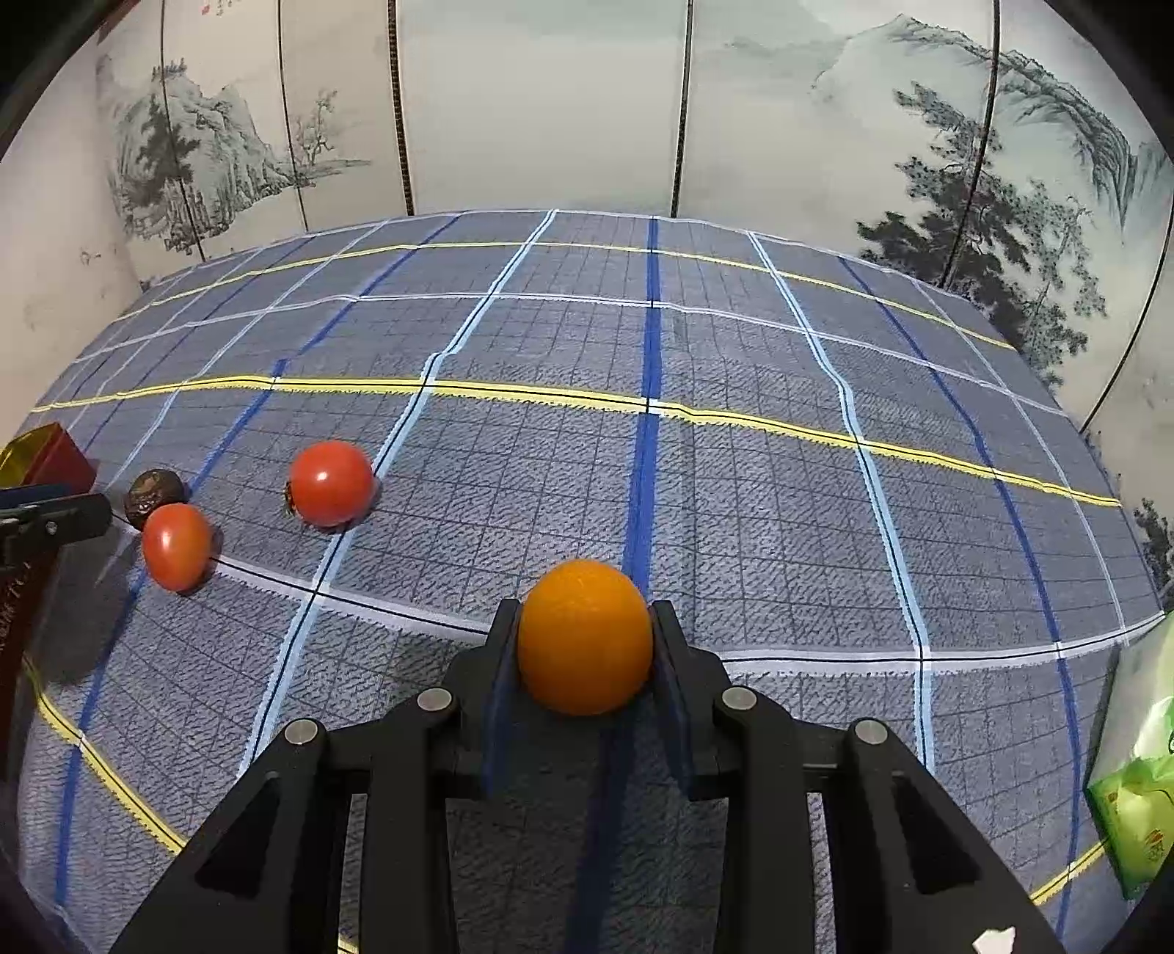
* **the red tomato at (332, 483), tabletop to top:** 2.6 centimeters
